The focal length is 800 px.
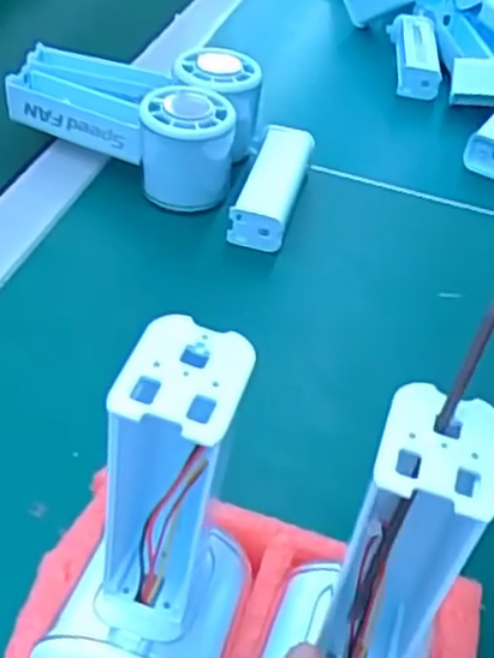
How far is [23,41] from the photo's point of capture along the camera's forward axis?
1.70 meters

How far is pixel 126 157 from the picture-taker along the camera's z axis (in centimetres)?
51.5

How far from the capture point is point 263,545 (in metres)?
0.29

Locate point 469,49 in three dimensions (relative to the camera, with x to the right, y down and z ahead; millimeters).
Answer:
(201, -253, 719)

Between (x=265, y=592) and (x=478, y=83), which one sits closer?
(x=265, y=592)

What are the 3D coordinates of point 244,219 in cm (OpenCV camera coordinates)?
(-0.1, -6.5, 47.3)

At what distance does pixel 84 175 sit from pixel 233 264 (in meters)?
0.12

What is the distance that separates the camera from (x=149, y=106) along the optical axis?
0.49 metres

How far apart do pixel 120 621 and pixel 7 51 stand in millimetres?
1681

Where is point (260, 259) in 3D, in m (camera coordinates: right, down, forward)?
(0.008, -0.042, 0.486)

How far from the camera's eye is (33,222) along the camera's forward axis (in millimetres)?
492

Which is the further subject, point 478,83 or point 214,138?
point 478,83

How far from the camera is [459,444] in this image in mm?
170

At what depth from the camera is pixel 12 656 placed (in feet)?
0.82

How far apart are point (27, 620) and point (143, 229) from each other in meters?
0.28

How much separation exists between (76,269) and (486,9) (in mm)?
475

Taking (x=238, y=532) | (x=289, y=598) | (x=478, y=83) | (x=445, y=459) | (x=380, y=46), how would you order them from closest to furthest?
(x=445, y=459) < (x=289, y=598) < (x=238, y=532) < (x=478, y=83) < (x=380, y=46)

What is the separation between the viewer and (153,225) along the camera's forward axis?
0.50 meters

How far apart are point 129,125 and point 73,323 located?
5.41 inches

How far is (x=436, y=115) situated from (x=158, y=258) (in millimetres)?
309

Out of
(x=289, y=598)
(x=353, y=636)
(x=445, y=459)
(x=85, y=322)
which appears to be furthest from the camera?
(x=85, y=322)

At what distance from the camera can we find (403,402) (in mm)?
178

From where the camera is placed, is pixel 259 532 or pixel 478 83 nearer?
pixel 259 532
